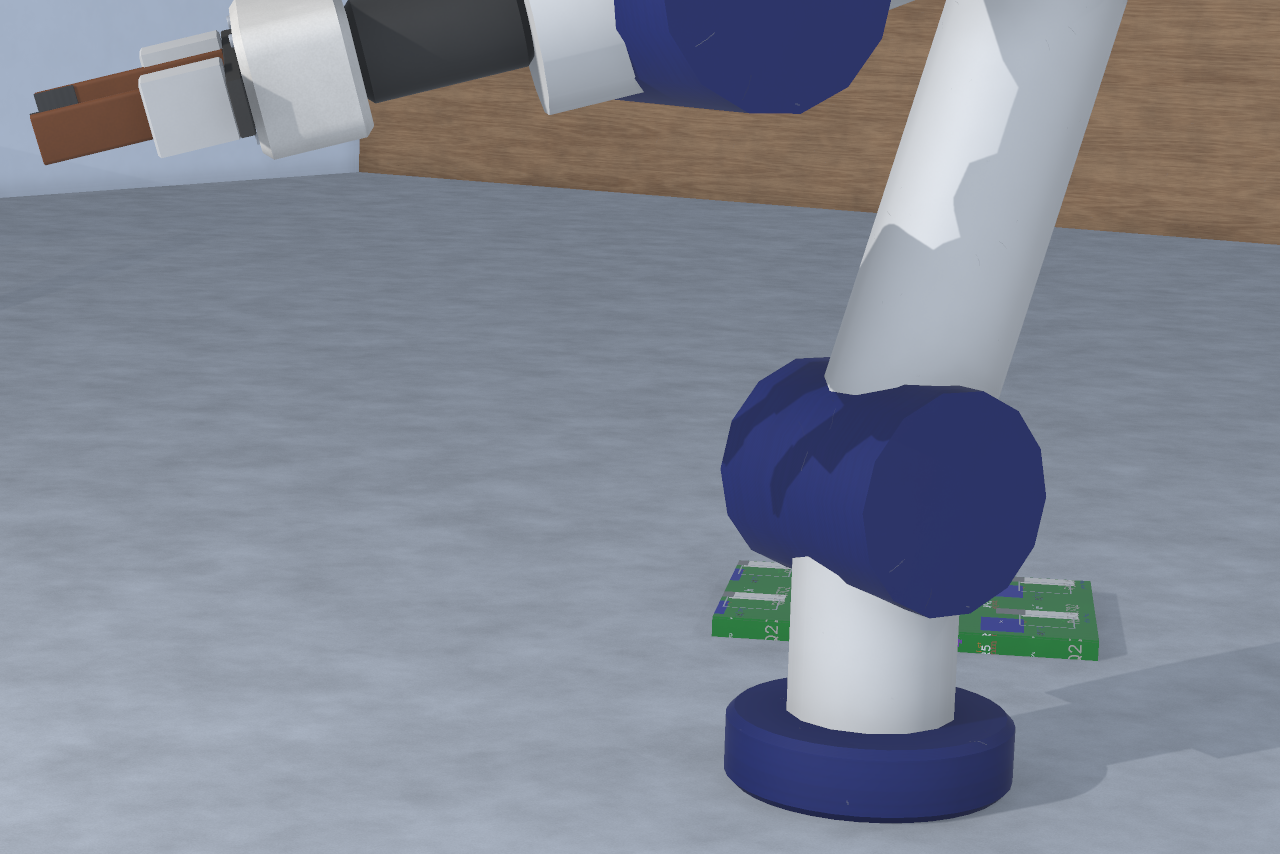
What is the depth value of the spot at pixel (1014, 431)? Report lengths in m. Just the number.
Answer:
1.17
Find which of the spot at pixel (983, 395) and the spot at pixel (732, 549) lies farther from the camera.
Answer:
spot at pixel (732, 549)
In this picture, how far from the camera is the spot at pixel (771, 604)? Report lengths in m. Just the number.
Answer:
1.53
I'm wondering how far the spot at pixel (992, 631) is from the spot at pixel (771, 604). Report lengths in m. Just the number.
Answer:
0.14
How far is it from the spot at pixel (732, 549) over to the spot at pixel (787, 370)? Report lengths in m. Just the number.
Answer:
0.51
The spot at pixel (992, 631) vs the spot at pixel (787, 370), which is nearer the lens?
Answer:
spot at pixel (787, 370)
I want to know how far the spot at pixel (819, 770) is from the camera. Report lengths in m. Just the number.
Answer:
1.16
